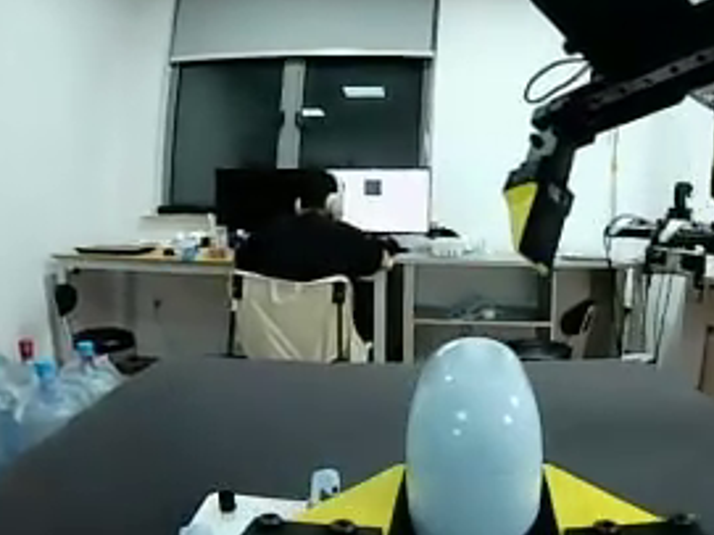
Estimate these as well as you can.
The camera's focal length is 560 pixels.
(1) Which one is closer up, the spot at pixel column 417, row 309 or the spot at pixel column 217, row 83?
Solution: The spot at pixel column 417, row 309.
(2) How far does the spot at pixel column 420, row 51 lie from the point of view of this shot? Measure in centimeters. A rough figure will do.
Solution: About 289 cm.
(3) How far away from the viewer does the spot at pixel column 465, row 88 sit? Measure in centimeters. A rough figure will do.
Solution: About 284 cm.
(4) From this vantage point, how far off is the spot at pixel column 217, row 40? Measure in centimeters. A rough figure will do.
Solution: About 304 cm.
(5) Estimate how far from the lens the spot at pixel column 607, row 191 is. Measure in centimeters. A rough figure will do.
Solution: About 272 cm.
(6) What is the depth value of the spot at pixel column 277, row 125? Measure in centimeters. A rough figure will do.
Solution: About 311 cm.
